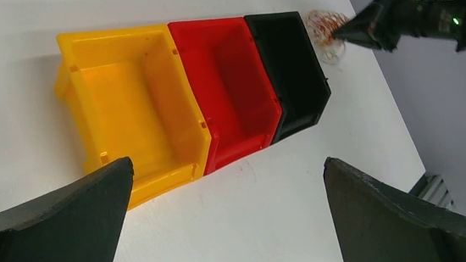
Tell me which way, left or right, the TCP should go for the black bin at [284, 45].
Right.
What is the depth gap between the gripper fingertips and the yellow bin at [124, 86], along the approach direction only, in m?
Approximately 0.211 m.
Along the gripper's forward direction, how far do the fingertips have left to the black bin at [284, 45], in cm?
It's 36.5 cm.
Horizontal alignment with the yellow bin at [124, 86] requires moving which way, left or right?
For the yellow bin at [124, 86], it's left.
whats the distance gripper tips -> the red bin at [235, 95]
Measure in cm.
About 34.5 cm from the red bin at [235, 95].
